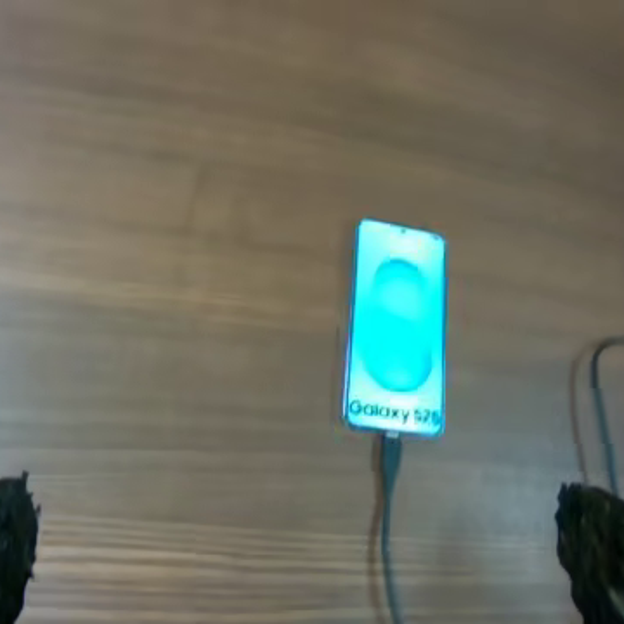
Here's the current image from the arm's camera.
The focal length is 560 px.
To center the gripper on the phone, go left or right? Right.
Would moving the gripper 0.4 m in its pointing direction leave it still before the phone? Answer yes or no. No.
